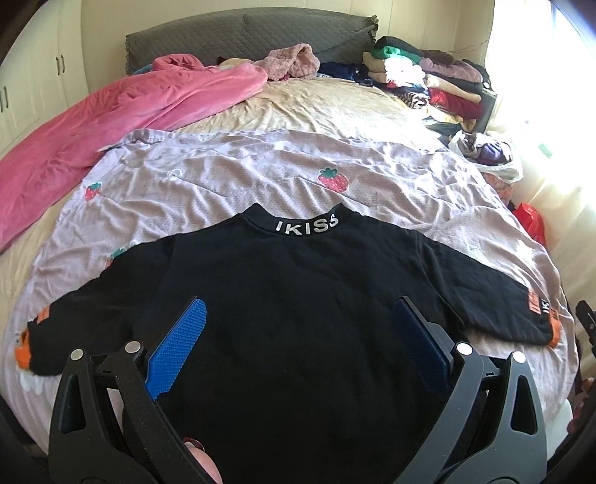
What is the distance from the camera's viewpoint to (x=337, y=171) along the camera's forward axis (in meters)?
0.434

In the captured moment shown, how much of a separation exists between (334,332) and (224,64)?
6.173 feet

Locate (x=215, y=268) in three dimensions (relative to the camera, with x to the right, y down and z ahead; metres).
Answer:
(-0.102, 0.040, 0.271)

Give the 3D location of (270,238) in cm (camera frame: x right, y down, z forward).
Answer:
(-3.6, 0.2, 31.1)

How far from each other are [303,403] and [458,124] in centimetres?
187.1

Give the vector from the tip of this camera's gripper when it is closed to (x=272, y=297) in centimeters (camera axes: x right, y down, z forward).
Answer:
(-2.8, 3.4, 12.3)

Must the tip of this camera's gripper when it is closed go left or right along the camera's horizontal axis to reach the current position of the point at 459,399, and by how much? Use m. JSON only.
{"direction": "right", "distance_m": 0.046}

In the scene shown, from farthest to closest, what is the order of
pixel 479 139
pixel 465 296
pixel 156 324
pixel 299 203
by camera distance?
pixel 479 139, pixel 299 203, pixel 465 296, pixel 156 324

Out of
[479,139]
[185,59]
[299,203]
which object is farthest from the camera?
[479,139]

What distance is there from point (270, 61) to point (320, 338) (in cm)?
157.3

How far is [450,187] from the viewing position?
1.438ft

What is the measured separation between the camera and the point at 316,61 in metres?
1.254

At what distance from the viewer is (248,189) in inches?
15.11

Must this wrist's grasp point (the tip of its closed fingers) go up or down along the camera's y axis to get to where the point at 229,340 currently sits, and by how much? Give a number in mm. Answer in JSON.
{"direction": "down", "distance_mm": 73}

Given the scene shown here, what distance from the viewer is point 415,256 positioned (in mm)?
303

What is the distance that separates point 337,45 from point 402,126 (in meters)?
1.253

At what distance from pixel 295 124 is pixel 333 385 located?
67.5 centimetres

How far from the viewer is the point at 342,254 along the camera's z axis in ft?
0.980

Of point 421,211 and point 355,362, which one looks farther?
point 421,211

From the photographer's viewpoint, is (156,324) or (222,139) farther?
(222,139)

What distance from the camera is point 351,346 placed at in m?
0.221

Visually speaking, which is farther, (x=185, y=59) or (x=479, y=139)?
(x=479, y=139)

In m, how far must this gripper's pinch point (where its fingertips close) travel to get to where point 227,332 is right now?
0.135

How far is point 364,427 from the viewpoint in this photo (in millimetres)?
162

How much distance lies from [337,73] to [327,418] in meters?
1.865

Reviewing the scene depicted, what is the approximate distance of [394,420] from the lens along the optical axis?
0.165 meters

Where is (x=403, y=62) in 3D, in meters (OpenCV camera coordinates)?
(0.737, -1.217, 1.128)
